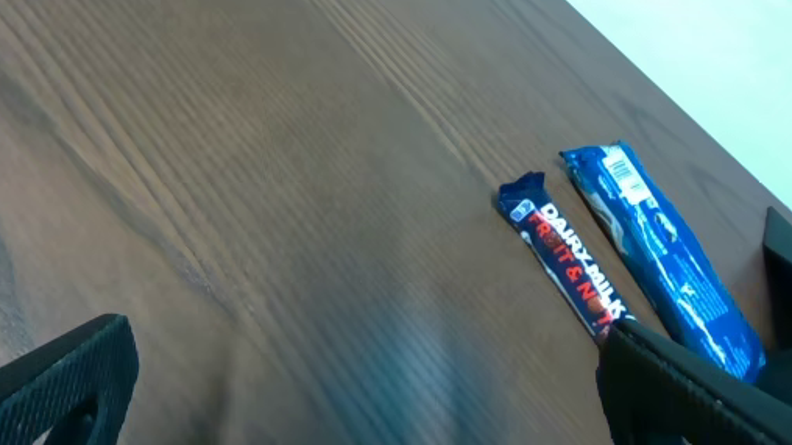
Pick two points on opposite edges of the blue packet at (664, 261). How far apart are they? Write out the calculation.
True size ≈ 4.7 cm
Edge pixels: (636, 280), (697, 241)
Apparent size = √((697 − 636)² + (280 − 241)²) = 72 px
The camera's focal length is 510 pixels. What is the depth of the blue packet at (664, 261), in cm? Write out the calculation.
Distance = focal length × true size / apparent size = 510 × 4.7 / 72 = 33.3 cm
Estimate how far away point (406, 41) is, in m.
0.387
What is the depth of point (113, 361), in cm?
8.9
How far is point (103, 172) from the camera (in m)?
0.224
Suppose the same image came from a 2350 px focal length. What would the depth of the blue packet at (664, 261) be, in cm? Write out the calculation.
Distance = focal length × true size / apparent size = 2350 × 4.7 / 72 = 153.4 cm
